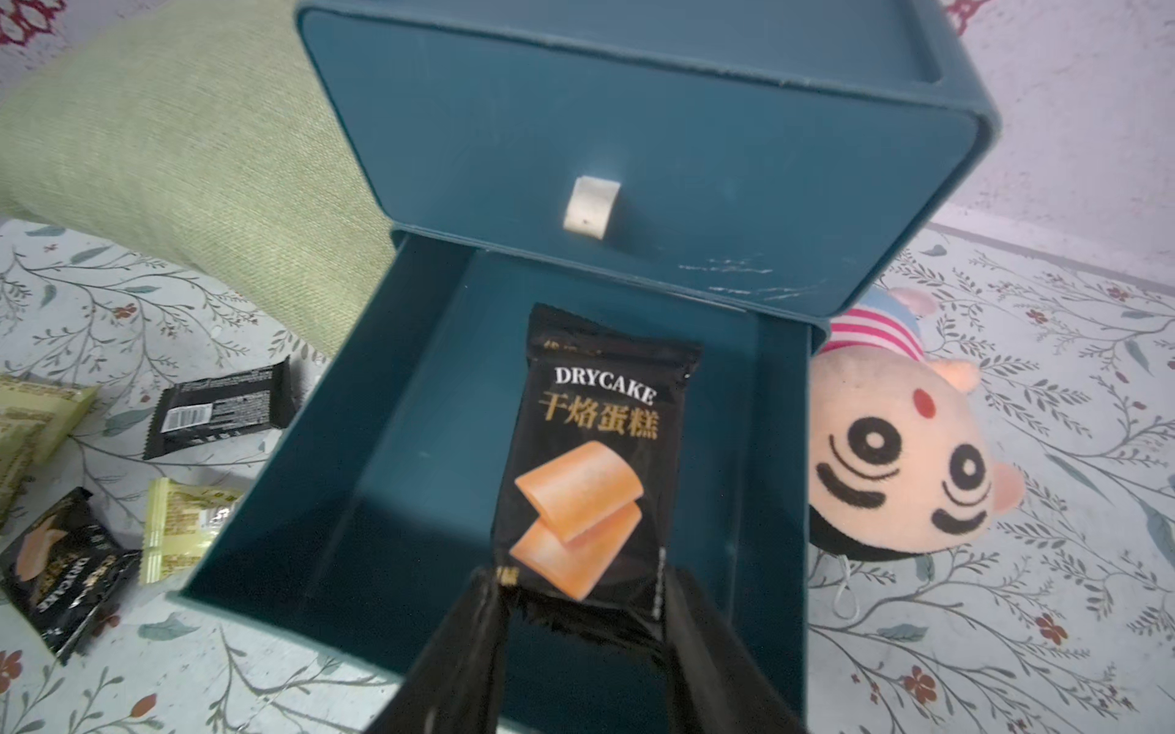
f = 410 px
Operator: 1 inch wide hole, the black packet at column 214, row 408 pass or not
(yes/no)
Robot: No.
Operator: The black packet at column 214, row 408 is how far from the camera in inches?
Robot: Maybe 11 inches.
